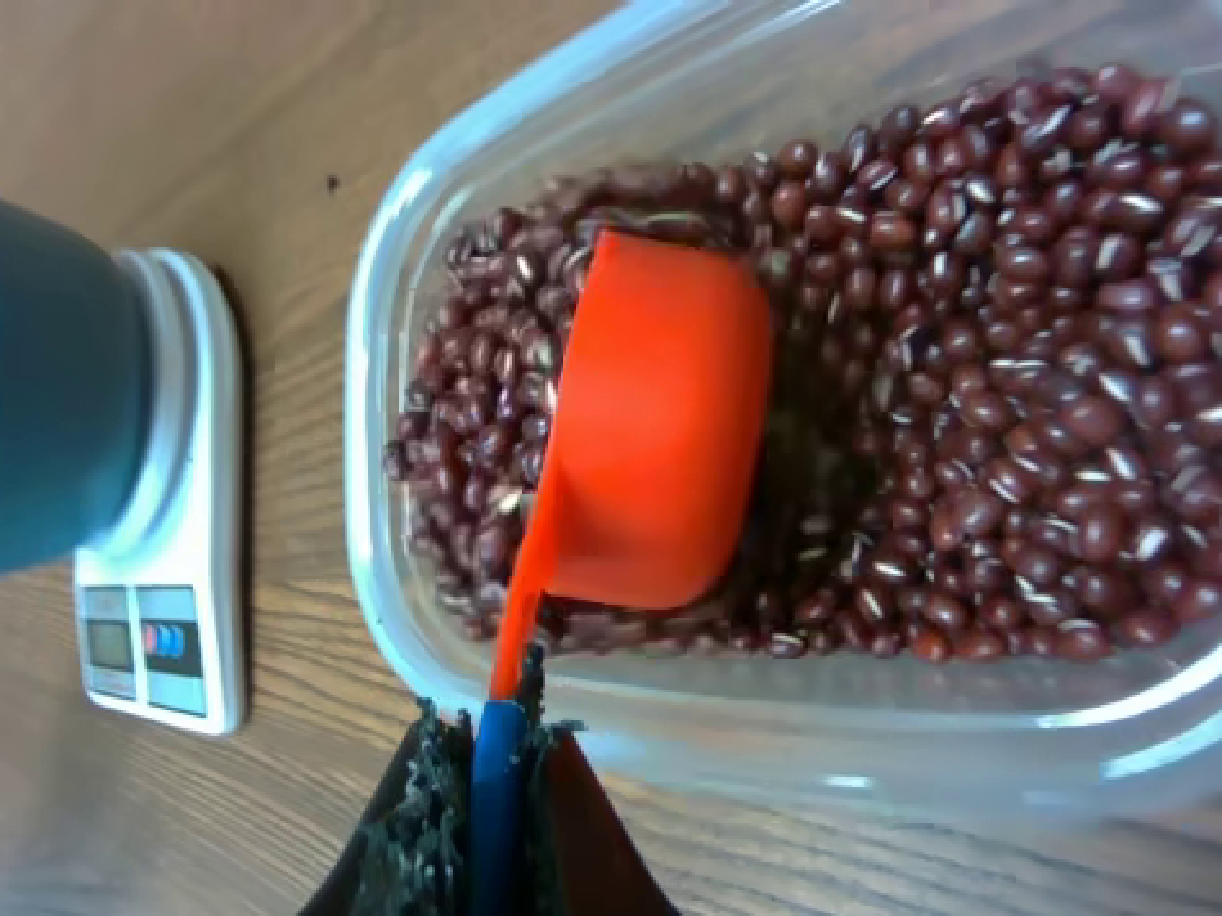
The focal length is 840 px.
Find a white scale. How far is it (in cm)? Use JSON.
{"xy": [158, 582], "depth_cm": 36.9}
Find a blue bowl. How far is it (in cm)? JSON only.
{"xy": [27, 361], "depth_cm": 29.5}
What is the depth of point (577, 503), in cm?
12.1
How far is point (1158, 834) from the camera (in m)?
0.14
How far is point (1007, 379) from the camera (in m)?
0.13
